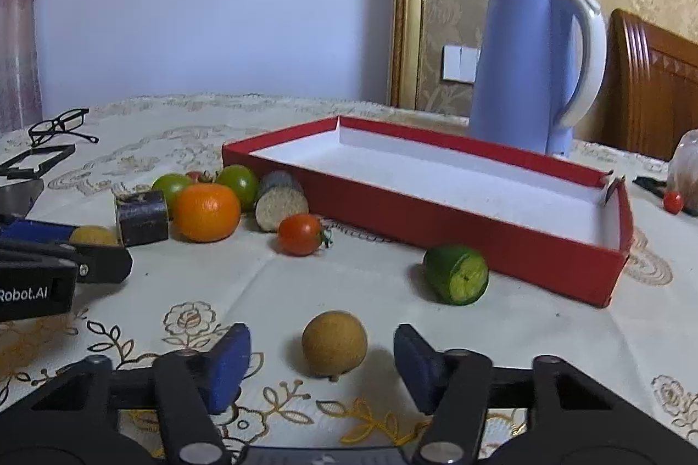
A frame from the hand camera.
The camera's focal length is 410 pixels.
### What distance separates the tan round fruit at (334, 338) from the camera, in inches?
Estimated at 6.1 in.

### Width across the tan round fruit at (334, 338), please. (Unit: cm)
Close to 2.6 cm.

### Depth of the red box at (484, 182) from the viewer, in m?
That's 0.375 m.

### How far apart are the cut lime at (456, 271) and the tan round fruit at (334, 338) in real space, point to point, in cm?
approx 8.0 cm

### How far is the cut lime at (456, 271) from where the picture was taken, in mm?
The cut lime at (456, 271) sits about 199 mm away.

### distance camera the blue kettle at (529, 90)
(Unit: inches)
Estimated at 16.8 in.

